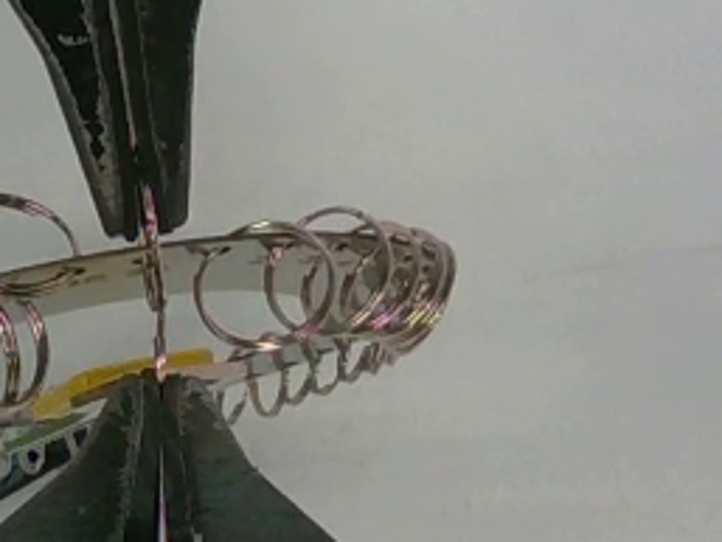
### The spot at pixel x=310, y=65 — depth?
45.3 centimetres.

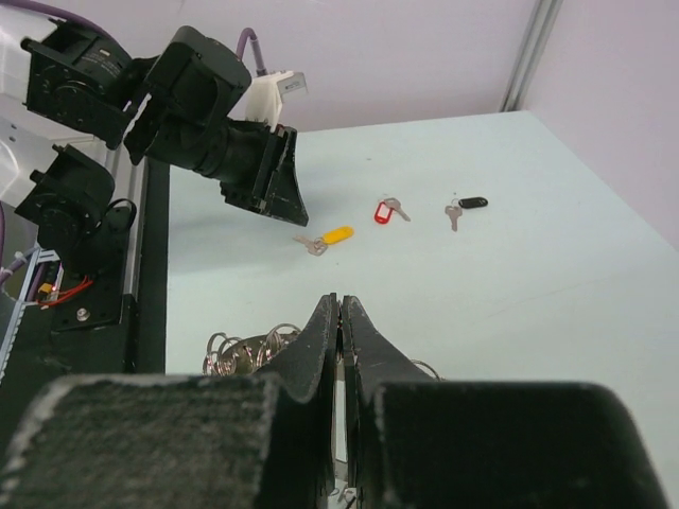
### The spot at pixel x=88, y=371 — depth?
43.4 centimetres.

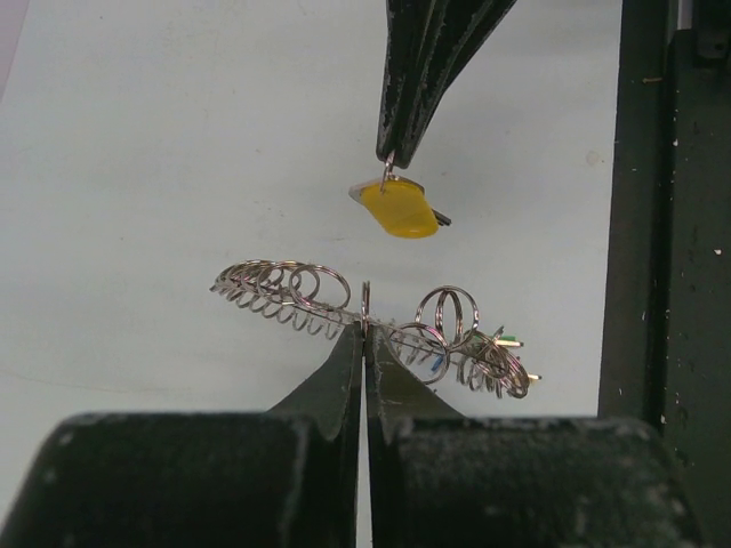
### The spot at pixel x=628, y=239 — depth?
34.7 centimetres.

